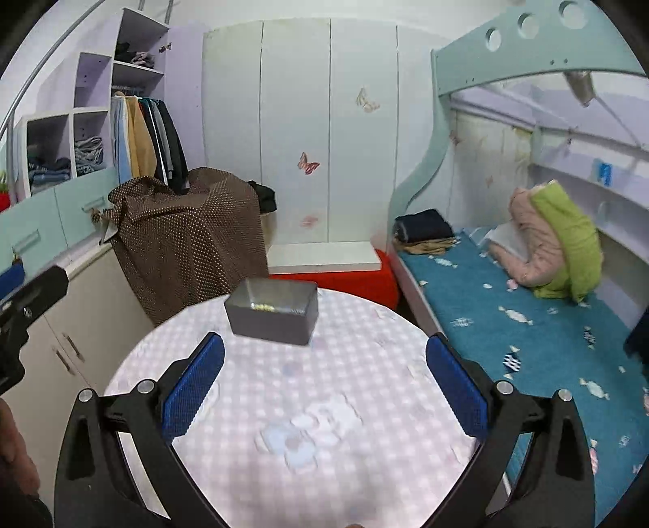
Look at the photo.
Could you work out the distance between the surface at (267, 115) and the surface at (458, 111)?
Straight line: 45.6 inches.
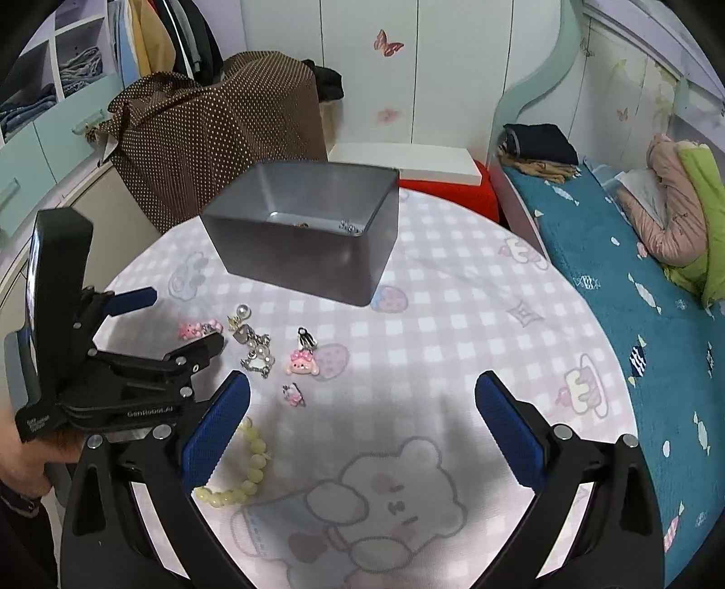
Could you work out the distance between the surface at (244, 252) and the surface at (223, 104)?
Straight line: 18.7 inches.
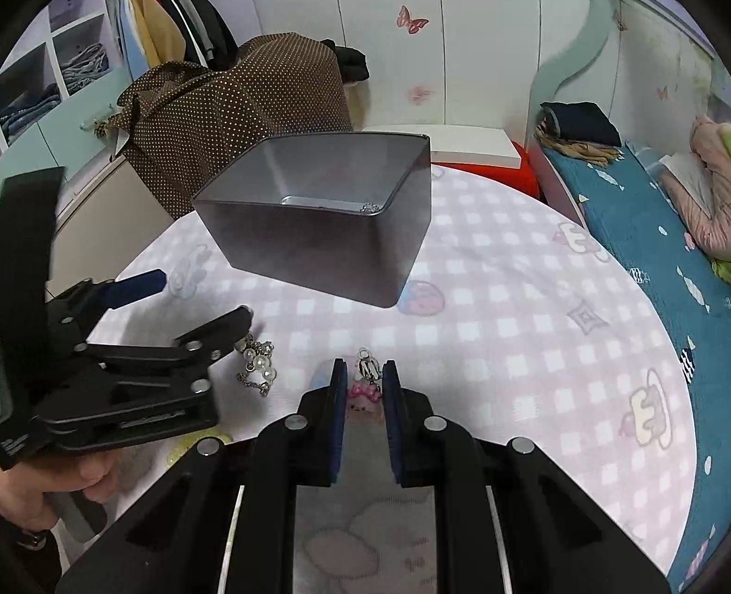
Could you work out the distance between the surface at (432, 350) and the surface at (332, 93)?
Straight line: 33.3 inches.
